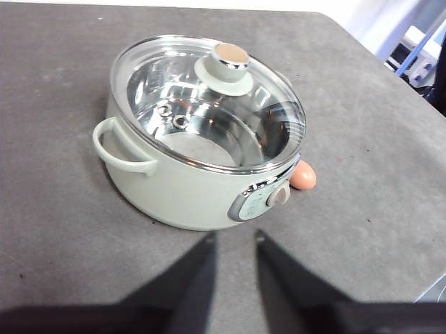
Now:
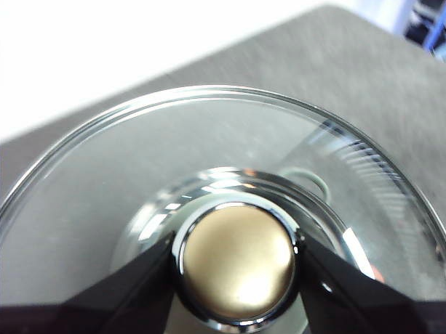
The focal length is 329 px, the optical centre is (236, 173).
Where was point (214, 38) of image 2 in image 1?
out of view
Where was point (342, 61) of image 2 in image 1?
[322, 51]
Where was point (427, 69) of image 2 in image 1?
[386, 78]
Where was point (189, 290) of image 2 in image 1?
moved
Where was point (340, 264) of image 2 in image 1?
on the gripper
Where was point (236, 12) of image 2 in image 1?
out of view
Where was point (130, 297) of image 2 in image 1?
on the gripper
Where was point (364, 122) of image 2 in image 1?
[328, 93]
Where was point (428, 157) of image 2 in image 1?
[370, 130]
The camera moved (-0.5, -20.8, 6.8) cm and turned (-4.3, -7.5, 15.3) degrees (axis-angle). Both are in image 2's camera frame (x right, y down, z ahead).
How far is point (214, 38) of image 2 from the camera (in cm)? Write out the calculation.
Match in image 1: out of view, so can't triangulate
Depth by eye ≈ 79.2 cm
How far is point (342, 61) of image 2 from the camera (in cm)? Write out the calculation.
Match in image 1: (322, 51)
Lens distortion: small
Without the rotation = (322, 51) rotated by (4.3, 7.5, -15.3) degrees = (331, -9)
Shift in y = -9 - 61 = -70 px
Pixels from centre = -9 - 173 = -182 px
Depth = (focal length * move down - pixels from centre * move ahead) / shift = (329 * (-20.8) - (-182) * 6.8) / (-70) = (-6843.2 - (-1237.6)) / (-70) = -5605.6 / (-70) = 80.1 cm
